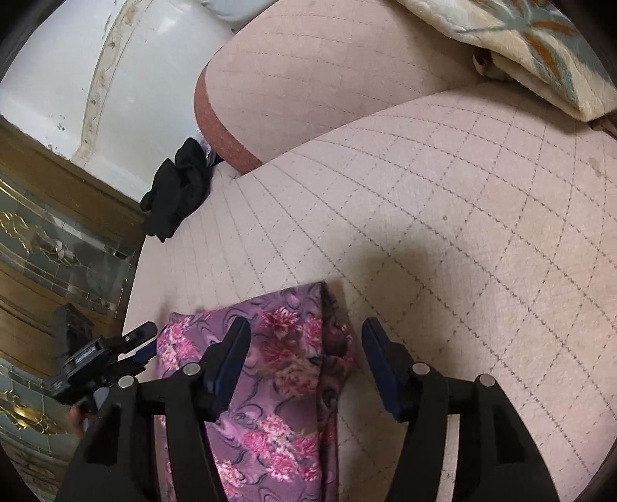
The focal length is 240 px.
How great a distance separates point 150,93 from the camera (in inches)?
20.55

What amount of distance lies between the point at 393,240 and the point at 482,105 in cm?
18.2

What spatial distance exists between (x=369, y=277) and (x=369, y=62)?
0.255m

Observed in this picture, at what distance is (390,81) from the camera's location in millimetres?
220

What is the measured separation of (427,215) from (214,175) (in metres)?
0.448

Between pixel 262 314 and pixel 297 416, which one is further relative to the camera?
pixel 262 314

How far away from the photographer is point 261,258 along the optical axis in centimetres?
25.3

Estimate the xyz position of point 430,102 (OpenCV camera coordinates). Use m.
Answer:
(0.144, -0.183, 0.206)

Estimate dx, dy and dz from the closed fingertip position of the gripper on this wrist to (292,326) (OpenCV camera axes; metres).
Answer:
(-0.009, 0.001, 0.000)

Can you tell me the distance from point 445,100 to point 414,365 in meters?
0.271

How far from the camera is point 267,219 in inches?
11.01

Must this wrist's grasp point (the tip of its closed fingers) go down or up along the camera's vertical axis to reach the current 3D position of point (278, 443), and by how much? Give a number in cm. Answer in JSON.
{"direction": "down", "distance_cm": 7.7}

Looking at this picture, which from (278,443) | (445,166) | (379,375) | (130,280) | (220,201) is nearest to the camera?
(379,375)

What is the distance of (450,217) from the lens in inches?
5.63

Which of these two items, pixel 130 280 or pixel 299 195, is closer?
pixel 299 195

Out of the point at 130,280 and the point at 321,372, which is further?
the point at 130,280

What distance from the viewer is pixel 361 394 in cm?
13.3

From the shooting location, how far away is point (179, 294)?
35.0 cm

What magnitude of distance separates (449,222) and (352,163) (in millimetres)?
127

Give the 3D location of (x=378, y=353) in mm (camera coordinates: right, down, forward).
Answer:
(29, 38, 88)

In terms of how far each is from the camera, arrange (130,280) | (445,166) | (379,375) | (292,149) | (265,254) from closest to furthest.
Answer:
(379,375) < (445,166) < (265,254) < (292,149) < (130,280)

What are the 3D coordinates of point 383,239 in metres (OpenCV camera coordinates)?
(0.056, -0.014, 0.170)

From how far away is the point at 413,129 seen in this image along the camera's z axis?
0.201 metres

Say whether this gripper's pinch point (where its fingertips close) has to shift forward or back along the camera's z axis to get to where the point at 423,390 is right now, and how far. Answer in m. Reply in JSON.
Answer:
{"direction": "back", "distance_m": 0.067}

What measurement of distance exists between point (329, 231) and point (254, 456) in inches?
7.45

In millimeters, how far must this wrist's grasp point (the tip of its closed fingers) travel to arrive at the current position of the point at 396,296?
61

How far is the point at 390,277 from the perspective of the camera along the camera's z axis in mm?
154
